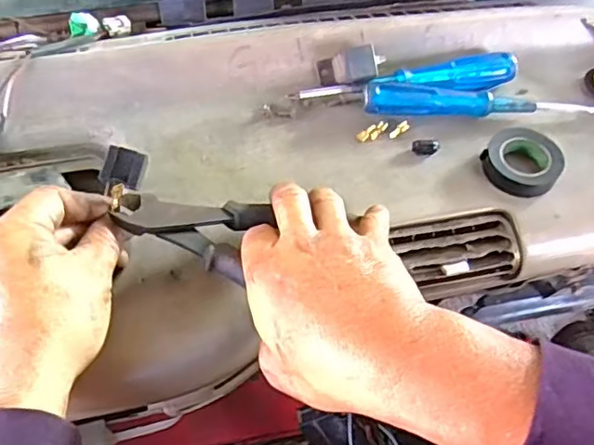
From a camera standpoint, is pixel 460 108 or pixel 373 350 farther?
pixel 460 108

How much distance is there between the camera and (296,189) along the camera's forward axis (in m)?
0.368

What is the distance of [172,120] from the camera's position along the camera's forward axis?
45.9 cm

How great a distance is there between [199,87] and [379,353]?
0.282 m

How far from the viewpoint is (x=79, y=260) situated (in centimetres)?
33.0

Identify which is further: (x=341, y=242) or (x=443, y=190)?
(x=443, y=190)

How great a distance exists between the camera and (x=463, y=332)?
0.285m

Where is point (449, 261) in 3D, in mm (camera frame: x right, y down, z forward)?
(111, 28, 422)

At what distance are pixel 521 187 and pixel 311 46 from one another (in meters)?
0.204

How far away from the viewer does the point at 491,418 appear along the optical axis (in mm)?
264

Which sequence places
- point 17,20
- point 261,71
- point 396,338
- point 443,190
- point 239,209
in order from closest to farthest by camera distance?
1. point 396,338
2. point 239,209
3. point 443,190
4. point 261,71
5. point 17,20

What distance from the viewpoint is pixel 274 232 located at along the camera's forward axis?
0.350 metres

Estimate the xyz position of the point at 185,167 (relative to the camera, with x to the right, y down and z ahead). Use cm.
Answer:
(-8.5, -4.2, 43.9)

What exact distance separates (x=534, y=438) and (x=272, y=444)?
1.915 feet

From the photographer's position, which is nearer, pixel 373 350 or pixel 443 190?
pixel 373 350

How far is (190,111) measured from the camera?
1.520 feet

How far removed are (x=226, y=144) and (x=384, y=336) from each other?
0.228 m

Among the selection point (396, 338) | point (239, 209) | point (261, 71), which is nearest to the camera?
point (396, 338)

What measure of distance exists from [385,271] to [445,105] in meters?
0.191

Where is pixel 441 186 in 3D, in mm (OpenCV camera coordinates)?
(109, -28, 434)

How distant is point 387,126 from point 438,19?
11.2cm

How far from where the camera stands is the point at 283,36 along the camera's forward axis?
0.479m

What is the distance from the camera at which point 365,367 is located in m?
0.285
